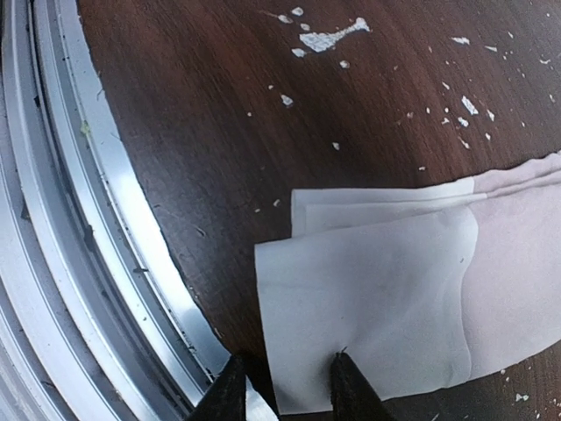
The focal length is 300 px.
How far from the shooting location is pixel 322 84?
0.102 m

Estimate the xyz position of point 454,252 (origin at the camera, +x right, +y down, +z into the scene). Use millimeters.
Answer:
(63, 16, 97)

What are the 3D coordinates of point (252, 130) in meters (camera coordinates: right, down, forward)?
(-0.011, -0.027, 0.099)

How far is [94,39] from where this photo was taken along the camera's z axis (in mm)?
94

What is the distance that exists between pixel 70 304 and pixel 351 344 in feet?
0.335

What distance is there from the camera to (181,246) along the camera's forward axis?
0.094m

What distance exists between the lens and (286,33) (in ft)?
0.336

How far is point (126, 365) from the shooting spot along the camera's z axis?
9.0 cm

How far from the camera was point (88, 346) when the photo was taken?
8.8 cm

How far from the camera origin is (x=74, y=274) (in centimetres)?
9.0

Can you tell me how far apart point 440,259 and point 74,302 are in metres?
0.135

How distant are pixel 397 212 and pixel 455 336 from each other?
0.055 metres

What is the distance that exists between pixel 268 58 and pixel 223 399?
111 mm

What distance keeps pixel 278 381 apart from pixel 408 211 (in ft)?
0.247

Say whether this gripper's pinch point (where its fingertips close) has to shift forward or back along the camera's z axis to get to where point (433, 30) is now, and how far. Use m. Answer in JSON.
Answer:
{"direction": "forward", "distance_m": 0.019}

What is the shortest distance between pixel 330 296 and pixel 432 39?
121mm

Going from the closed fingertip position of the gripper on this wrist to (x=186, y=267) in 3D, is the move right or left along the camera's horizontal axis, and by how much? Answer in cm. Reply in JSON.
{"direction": "left", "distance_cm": 3.4}

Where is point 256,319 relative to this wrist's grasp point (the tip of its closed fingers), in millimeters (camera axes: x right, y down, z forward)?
(-11, -18, 3)

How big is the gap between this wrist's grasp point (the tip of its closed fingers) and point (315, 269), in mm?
36

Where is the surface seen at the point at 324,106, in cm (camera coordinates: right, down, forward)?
(1.4, -3.7, 10.2)

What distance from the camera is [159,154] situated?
0.095m

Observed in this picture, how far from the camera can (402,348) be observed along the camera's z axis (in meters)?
0.092
